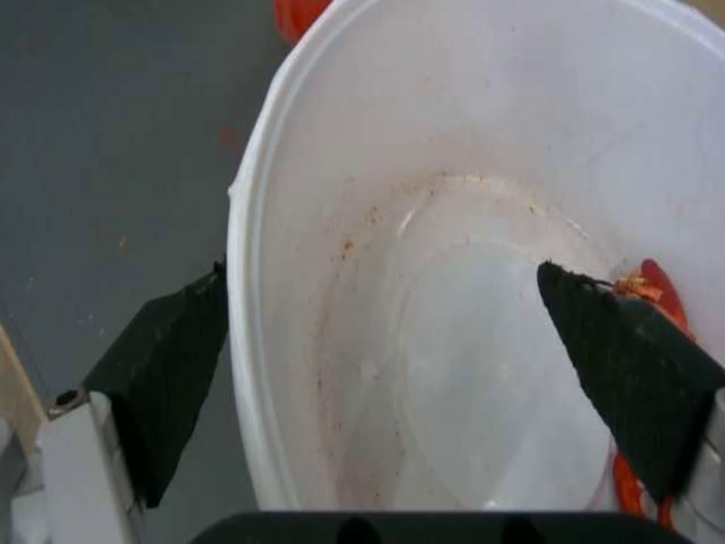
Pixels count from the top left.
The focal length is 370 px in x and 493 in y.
[request] Depth reading at pixel (554, 55)?
a) 17.9 cm
b) 29.3 cm
[reply] a
[request] Between pixel (655, 468) and pixel (686, 65), what's closest to the camera?
a) pixel (686, 65)
b) pixel (655, 468)
[reply] b
[request] does pixel (263, 450) exceed 3 cm in distance from the camera
a) No
b) Yes
[reply] b
[request] For this image, determine the depth of pixel (258, 398).
a) 13.7 cm
b) 7.8 cm
[reply] b
[request] Pixel (411, 135) — depth?
a) 19.9 cm
b) 9.8 cm
[reply] a
[request] Camera distance of pixel (496, 351)?
a) 33.6 cm
b) 58.1 cm
c) 100.2 cm
d) 19.5 cm
[reply] d
[request] Not the pixel distance, the real one: how far is pixel (554, 55) from pixel (263, 450)?
a) 7.5 cm
b) 11.9 cm
c) 29.9 cm
d) 18.9 cm
[reply] d
